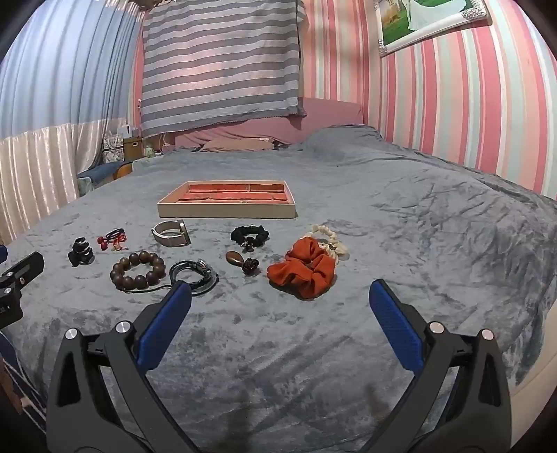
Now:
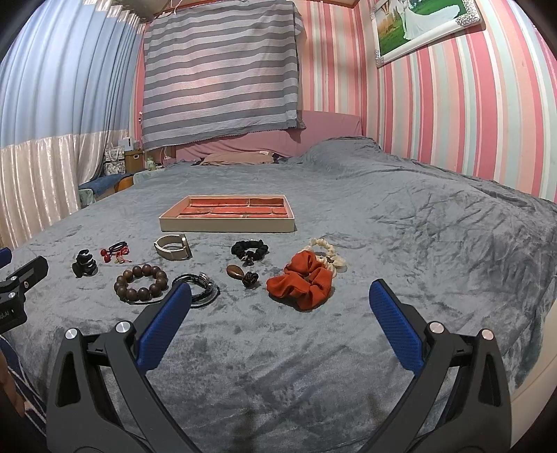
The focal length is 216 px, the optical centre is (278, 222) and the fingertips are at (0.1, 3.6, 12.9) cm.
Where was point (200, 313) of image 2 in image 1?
[198, 301]
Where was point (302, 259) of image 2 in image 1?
[304, 246]
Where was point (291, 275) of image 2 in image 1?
[292, 262]
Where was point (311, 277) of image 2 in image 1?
[313, 264]
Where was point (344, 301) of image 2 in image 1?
[347, 290]
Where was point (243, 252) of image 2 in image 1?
[243, 238]
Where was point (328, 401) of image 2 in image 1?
[331, 394]
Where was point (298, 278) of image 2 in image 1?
[300, 266]
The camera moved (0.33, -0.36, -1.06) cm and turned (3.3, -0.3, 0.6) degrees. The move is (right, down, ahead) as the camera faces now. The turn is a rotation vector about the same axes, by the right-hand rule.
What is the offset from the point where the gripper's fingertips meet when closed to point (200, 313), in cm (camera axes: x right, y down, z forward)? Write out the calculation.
In image 1: (198, 301)
Lens distortion: too large to triangulate
Estimated depth ≈ 24.9 cm
Right of the camera ≈ -10.1 cm
Down from the camera ≈ 11.8 cm
From the fingertips = (right, down, depth) - fingertips = (-10.1, 11.8, 24.9) - (0.1, 3.6, 12.9) = (-10.2, 8.2, 12.0) cm
Is that point where the fingertips would close? no
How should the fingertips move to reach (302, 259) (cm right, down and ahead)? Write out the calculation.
In image 1: (304, 246)
Lens distortion: small
Without the rotation = (304, 246) rotated by (-3.3, 0.3, -0.6) degrees = (306, 258)
Shift in x = 306 - 302 = 4 px, too small to triangulate
Estimated depth ≈ 31.7 cm
Right of the camera ≈ 3.6 cm
Down from the camera ≈ 5.6 cm
From the fingertips = (right, down, depth) - fingertips = (3.6, 5.6, 31.7) - (0.1, 3.6, 12.9) = (3.5, 2.0, 18.8) cm
Is that point where the fingertips would close? no
